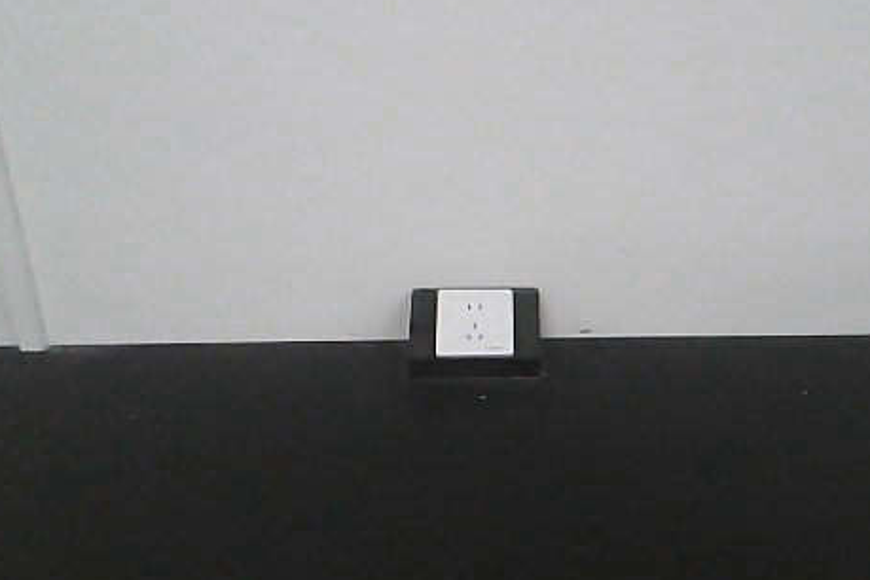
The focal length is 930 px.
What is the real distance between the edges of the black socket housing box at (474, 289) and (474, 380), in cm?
11.2
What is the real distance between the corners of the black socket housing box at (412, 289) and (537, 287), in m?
0.146
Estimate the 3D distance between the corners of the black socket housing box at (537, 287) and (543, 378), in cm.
11.2
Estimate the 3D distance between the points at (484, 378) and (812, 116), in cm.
45.5
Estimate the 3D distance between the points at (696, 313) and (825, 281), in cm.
15.4
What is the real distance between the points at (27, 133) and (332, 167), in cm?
32.1
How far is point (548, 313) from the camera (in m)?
1.101
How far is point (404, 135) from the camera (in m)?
1.007
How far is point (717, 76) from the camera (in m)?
0.989
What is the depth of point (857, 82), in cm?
100.7
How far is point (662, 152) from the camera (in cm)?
101.9
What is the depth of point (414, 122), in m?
1.003
